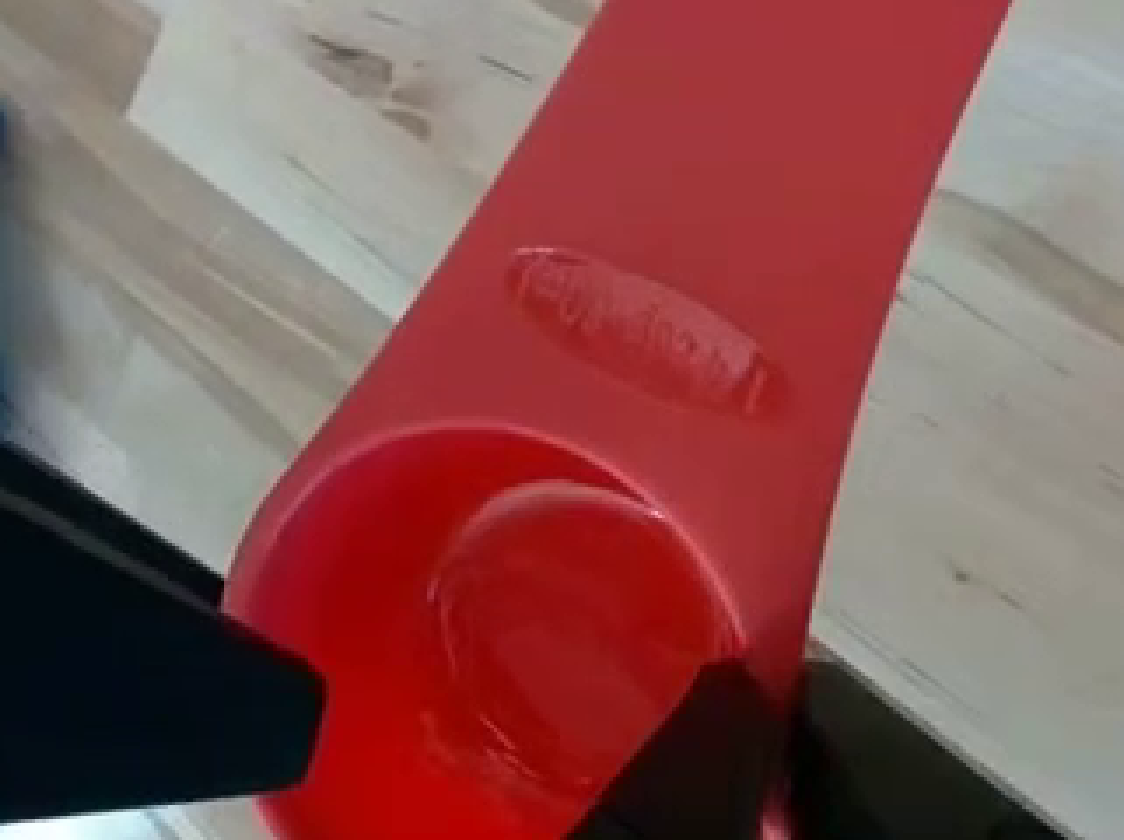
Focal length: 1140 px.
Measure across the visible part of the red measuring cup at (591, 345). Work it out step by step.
Physical size: about 4.2 cm
Opposite edges: (452, 253), (831, 505)
Apparent size = sqrt((831 - 452)^2 + (505 - 253)^2) = 455 px
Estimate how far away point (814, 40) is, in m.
0.105
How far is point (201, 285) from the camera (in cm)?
33.5
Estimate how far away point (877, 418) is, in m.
0.250
